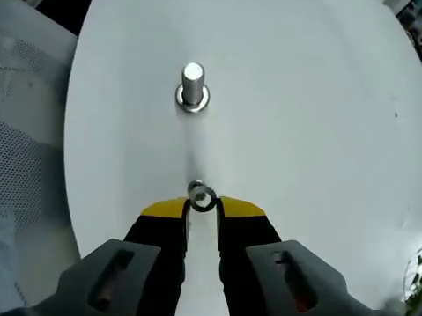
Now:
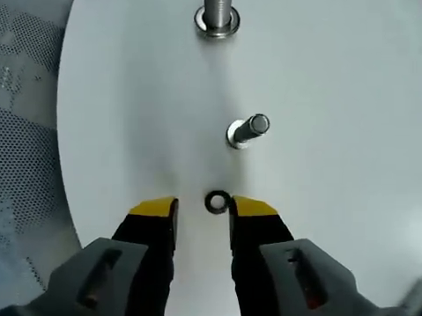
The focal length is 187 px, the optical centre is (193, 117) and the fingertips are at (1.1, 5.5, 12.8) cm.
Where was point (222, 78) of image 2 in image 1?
[192, 144]
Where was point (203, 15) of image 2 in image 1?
[181, 92]
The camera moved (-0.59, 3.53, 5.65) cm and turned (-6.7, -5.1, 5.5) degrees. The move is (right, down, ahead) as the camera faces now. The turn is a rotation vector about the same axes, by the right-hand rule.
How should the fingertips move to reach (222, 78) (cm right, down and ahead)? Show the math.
In image 1: (192, 144)
Lens distortion: small
Without the rotation = (192, 144) rotated by (6.7, 5.1, -5.5) degrees = (210, 121)
Parallax in y = 121 - 78 = 43 px
Pixels from centre = 121 - 117 = 4 px
Depth = (focal length * move down - pixels from centre * move ahead) / parallax = (187 * 3.53 - 4 * 5.65) / 43 = (660.11 - 22.6) / 43 = 637.51 / 43 = 14.8 cm
Right of the camera = (x - centre x) * depth / focal length = (222 - 193) * 14.8 / 187 = 2.3 cm
Down from the camera = (y - centre y) * depth / focal length = (78 - 117) * 14.8 / 187 = -3.1 cm
From the fingertips = (right, down, depth) - fingertips = (2.3, -3.1, 14.8) - (1.1, 5.5, 12.8) = (1.2, -8.6, 2.0) cm
Between the fingers? no
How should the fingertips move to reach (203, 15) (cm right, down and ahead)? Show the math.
In image 1: (181, 92)
Lens distortion: too large to triangulate
Depth by eye ~ 13.8 cm
Right of the camera ~ 0.8 cm
Down from the camera ~ -8.4 cm
From the fingertips = (right, down, depth) - fingertips = (0.8, -8.4, 13.8) - (1.1, 5.5, 12.8) = (-0.3, -13.9, 1.0) cm
Between the fingers? no
